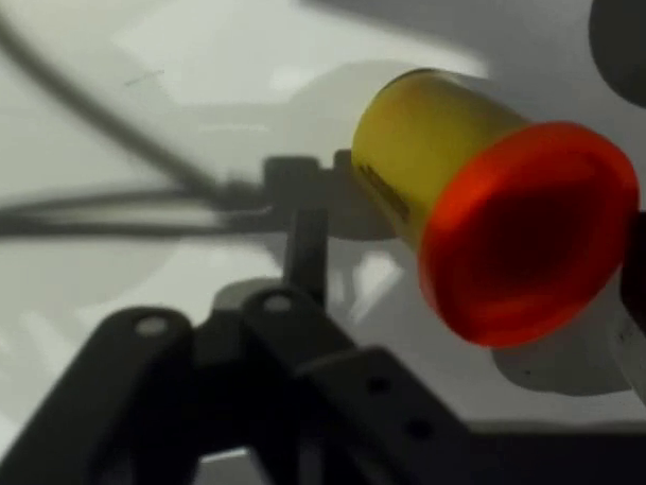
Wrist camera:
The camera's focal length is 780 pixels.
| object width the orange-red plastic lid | 5 centimeters. |
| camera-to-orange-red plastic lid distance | 16 centimeters. |
